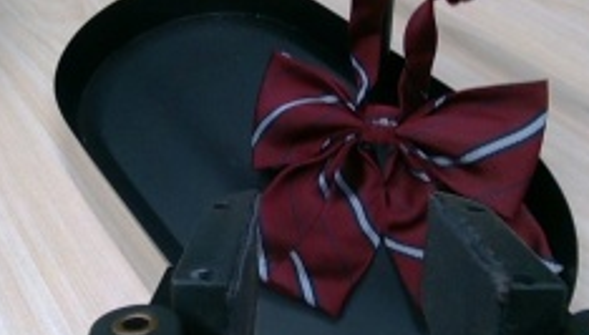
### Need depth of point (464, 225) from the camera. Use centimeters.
~8.8 centimeters.

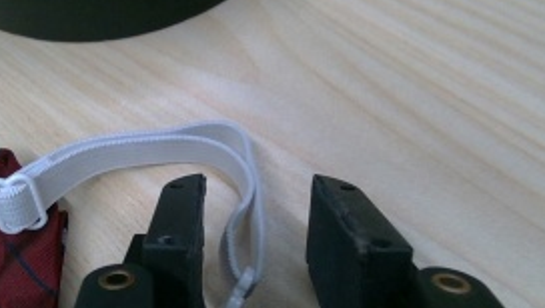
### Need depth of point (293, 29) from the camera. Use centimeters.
~14.7 centimeters.

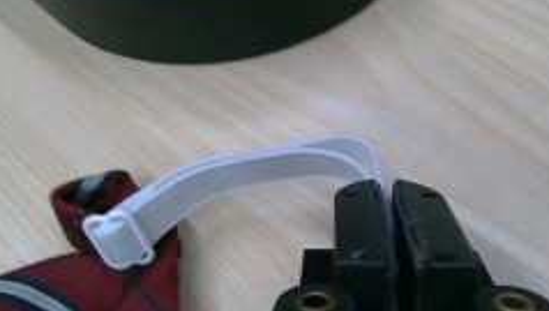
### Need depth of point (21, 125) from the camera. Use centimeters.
~16.3 centimeters.

